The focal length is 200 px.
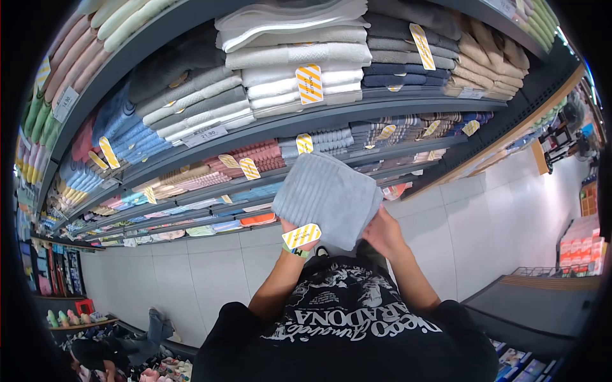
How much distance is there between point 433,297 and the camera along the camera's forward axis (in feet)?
1.097

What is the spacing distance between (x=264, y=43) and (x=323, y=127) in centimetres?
28.5

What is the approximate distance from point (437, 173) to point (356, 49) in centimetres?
90.1

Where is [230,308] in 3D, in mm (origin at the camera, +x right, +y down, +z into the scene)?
(-181, 252, 342)

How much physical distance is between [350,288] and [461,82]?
1.680 ft

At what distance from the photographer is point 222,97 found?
270 mm

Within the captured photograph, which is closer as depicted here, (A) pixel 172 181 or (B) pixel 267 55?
(B) pixel 267 55

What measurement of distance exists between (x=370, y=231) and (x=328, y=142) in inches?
9.67

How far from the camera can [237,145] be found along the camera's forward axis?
1.365 feet

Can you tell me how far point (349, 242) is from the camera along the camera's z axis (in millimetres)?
398

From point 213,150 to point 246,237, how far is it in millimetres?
1165

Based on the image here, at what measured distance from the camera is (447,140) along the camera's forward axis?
1.945 feet

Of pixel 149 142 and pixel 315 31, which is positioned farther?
pixel 149 142

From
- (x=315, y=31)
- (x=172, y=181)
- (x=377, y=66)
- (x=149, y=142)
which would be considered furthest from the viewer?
(x=172, y=181)

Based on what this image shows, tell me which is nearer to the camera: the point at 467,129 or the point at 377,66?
the point at 377,66

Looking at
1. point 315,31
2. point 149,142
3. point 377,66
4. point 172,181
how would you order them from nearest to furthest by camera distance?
point 315,31 → point 377,66 → point 149,142 → point 172,181

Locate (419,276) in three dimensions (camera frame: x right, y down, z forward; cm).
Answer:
(23.4, 18.6, 35.8)

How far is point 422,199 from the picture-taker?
1.417m

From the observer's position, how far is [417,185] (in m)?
1.163

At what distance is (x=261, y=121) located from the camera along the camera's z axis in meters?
0.355

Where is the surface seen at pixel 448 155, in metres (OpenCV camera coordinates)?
(0.662, -0.179, 0.785)

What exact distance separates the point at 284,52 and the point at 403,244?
0.425 m

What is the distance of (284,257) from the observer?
0.431 m
